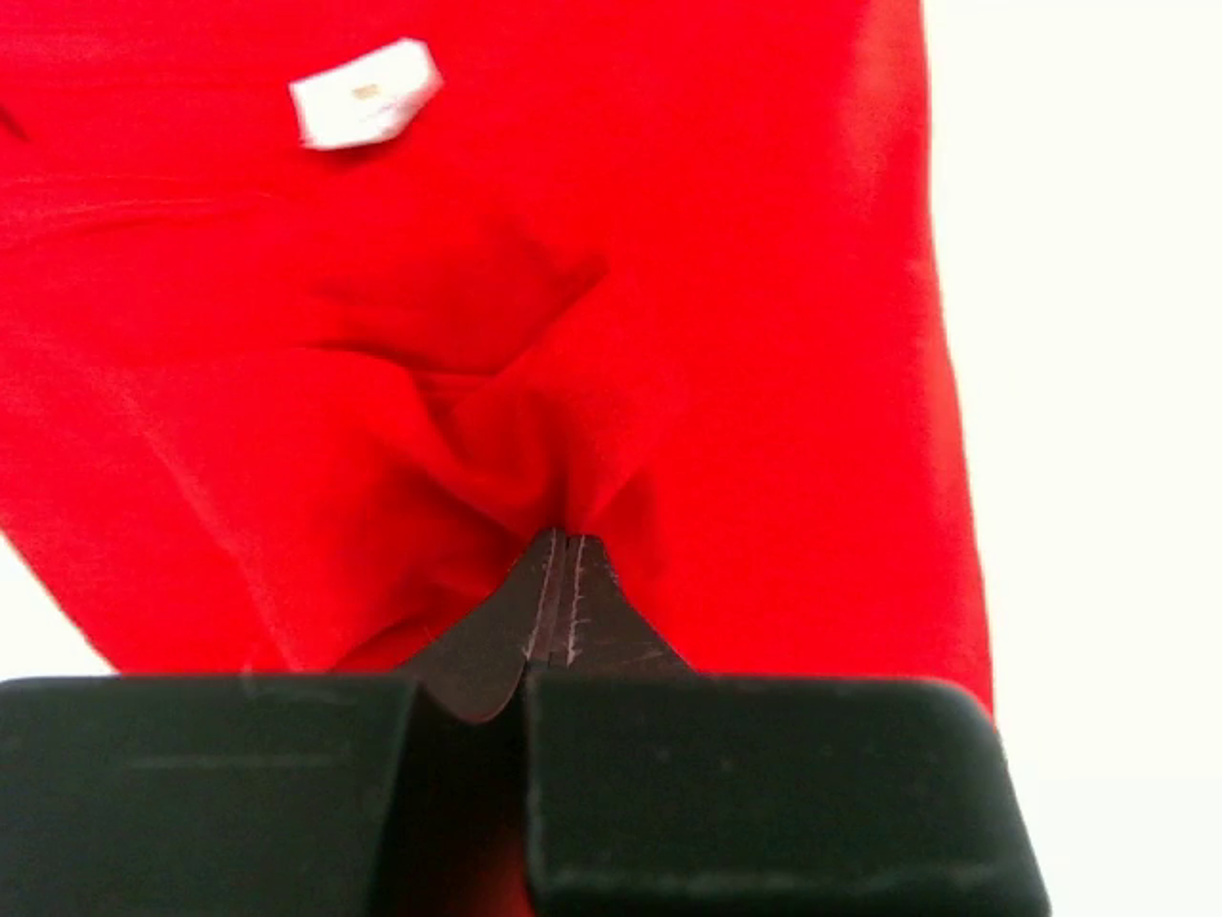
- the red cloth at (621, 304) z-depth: 15.3 centimeters
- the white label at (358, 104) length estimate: 2.8 centimeters
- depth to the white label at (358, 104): 14.2 centimeters
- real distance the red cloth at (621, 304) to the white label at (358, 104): 6.3 centimeters
